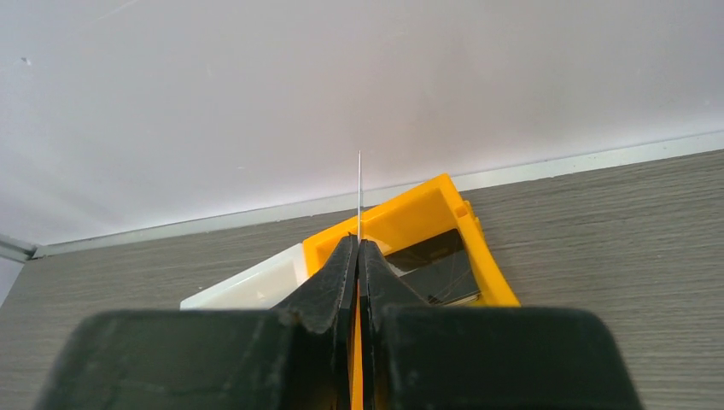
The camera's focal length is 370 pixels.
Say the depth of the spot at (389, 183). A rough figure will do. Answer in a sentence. Looking through the camera, the spot at (389, 183) is about 15 in away.
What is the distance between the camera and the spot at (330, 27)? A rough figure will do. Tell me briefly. The spot at (330, 27) is at a depth of 9 in.
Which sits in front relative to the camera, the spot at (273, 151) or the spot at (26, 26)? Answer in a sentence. From the camera's viewpoint, the closer of the spot at (273, 151) and the spot at (26, 26) is the spot at (26, 26).
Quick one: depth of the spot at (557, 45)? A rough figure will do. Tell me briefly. The camera depth at the spot at (557, 45) is 9 in.
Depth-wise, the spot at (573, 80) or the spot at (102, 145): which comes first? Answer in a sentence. Looking at the spot at (573, 80) and the spot at (102, 145), what sits nearer the lens is the spot at (573, 80).
